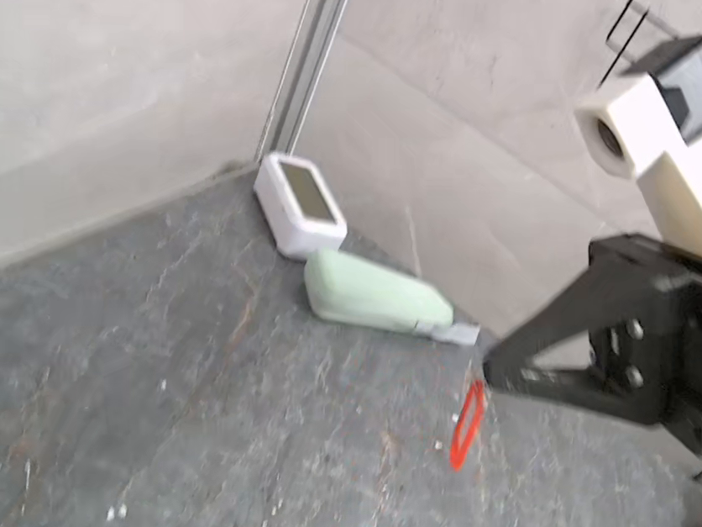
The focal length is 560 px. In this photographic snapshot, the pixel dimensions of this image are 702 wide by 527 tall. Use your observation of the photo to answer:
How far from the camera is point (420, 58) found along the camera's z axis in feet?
2.350

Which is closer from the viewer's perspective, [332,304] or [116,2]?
[116,2]

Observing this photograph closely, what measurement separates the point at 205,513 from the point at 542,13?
1.907ft

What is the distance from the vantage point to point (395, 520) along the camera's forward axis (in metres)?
0.452

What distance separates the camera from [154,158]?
62.8cm

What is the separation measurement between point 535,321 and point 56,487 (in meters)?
0.322

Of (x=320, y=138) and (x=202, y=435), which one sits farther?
(x=320, y=138)

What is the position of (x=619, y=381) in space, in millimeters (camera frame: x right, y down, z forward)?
(120, 49, 238)

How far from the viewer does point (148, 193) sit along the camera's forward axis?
2.097 ft

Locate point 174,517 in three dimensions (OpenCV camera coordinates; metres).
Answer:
(-0.121, 0.164, 0.387)

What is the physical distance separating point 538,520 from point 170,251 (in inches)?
17.30

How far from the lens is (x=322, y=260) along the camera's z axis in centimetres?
61.5

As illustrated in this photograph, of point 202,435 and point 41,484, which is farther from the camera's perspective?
point 202,435

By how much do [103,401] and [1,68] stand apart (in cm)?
23.0

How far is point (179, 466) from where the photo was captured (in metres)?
0.416

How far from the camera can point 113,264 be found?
0.543m

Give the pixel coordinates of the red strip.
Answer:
(461,445)

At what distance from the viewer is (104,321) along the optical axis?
0.490 meters
